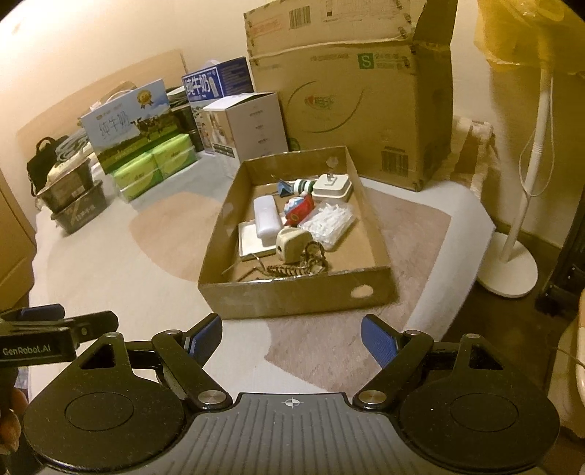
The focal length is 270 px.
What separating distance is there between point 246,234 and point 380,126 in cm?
30.0

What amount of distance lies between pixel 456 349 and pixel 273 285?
0.723 feet

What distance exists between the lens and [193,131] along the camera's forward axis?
80.2 cm

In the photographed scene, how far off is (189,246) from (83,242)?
396 millimetres

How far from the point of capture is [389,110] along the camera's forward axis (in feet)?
1.289

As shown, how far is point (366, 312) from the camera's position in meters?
0.302

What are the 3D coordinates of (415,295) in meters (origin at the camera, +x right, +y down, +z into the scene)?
(0.152, 0.051, 0.308)

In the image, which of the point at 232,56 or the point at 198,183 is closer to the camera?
the point at 198,183

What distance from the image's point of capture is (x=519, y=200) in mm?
780

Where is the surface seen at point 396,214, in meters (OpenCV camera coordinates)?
(0.173, -0.064, 0.423)

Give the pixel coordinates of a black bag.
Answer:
(44, 161)

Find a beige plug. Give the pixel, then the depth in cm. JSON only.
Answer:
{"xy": [291, 245], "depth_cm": 35.8}

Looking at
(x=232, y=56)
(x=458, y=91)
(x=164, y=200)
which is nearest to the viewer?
(x=164, y=200)

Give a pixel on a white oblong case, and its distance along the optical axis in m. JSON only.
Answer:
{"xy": [266, 219], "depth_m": 0.421}

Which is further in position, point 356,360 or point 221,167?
point 221,167

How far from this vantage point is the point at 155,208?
611 millimetres

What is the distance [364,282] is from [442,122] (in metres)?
0.426

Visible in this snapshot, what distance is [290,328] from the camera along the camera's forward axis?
0.309 m

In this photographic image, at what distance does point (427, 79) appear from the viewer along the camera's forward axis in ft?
1.148

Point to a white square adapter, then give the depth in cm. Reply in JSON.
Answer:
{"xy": [331, 187], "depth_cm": 46.1}

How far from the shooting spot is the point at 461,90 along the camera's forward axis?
0.704 metres

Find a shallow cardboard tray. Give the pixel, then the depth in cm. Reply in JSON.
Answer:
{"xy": [293, 296], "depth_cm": 29.6}
